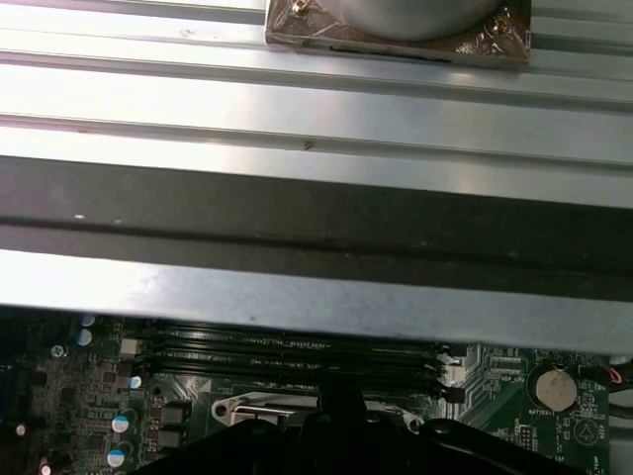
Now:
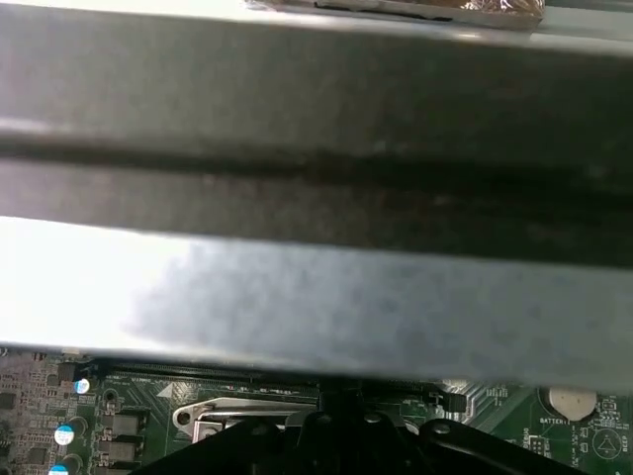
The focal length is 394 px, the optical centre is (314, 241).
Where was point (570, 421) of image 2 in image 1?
[554, 412]
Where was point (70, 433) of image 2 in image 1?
[126, 422]
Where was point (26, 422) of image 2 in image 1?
[85, 413]
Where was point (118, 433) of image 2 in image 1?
[165, 423]
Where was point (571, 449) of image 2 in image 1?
[555, 437]
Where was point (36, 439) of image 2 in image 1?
[93, 428]
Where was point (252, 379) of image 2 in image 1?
[281, 376]
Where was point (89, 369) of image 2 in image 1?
[143, 367]
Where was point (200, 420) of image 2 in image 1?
[236, 411]
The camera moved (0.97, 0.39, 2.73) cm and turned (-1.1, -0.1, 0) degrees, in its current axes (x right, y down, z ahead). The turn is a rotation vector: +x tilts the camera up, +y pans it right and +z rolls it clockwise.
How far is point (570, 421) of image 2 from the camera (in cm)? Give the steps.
Match in image 1: (554, 412)
Lens distortion: small
With the camera's turn undone = (554, 412) rotated by (1.1, 0.1, 0) degrees = (553, 403)
Disparity in y = 403 - 421 = -18 px
Pixels from centre = 403 - 241 = 162 px
Depth = (focal length · move down - pixels from centre · move ahead) / disparity = (394 · 0.39 - 162 · 2.73) / (-18) = (153.66 - 442.26) / (-18) = -288.6 / (-18) = 16.0 cm
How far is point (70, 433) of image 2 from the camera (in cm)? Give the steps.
Match in image 1: (126, 422)
Lens distortion: small
With the camera's turn undone = (126, 422) rotated by (1.1, 0.1, 0) degrees = (128, 413)
Disparity in x = 128 - 70 = 58 px
Pixels from centre = 128 - 314 = -186 px
Depth = (focal length · move right - pixels from centre · move ahead) / disparity = (394 · 0.97 - (-186) · 2.73) / 58 = (382.18 - (-507.78)) / 58 = 889.96 / 58 = 15.3 cm
